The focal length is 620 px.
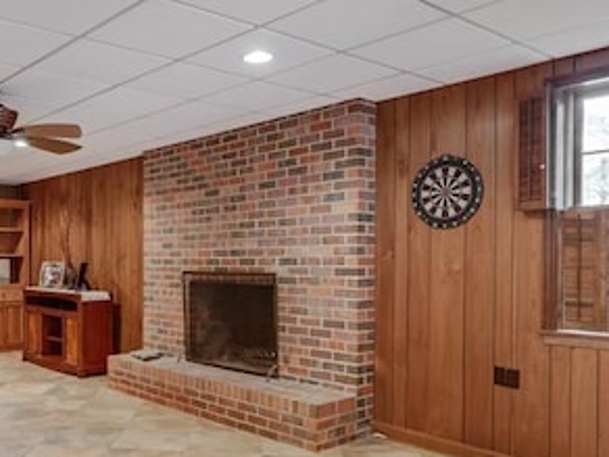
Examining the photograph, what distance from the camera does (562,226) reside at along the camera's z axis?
3.92m

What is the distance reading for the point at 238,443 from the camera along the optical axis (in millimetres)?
4143

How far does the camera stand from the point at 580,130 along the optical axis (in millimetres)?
3984

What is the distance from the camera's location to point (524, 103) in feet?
13.2

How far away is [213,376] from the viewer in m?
4.87

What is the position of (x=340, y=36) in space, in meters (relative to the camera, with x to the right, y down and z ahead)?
(0.14, -0.94, 3.26)

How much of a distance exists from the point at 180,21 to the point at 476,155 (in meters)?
2.16

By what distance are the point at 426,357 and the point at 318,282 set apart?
902 millimetres

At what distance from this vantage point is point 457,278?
4.29 m

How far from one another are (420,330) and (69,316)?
3.75 meters

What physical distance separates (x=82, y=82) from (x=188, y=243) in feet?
7.33

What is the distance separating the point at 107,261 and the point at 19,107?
2.92 m

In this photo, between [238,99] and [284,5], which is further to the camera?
[238,99]

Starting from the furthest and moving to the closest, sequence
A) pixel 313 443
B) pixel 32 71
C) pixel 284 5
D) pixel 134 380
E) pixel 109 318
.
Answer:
pixel 109 318, pixel 134 380, pixel 313 443, pixel 32 71, pixel 284 5

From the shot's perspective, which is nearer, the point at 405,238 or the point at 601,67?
the point at 601,67

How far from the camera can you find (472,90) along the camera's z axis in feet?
14.0

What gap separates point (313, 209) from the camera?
4.76 meters

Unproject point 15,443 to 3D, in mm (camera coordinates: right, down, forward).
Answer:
(-1942, 1458, 3774)

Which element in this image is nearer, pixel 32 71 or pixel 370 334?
pixel 32 71

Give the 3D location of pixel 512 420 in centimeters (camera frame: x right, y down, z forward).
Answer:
(120, 117, 403)

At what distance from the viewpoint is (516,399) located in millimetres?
4023

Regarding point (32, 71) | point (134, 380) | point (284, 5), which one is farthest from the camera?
point (134, 380)

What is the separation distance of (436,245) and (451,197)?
324 mm
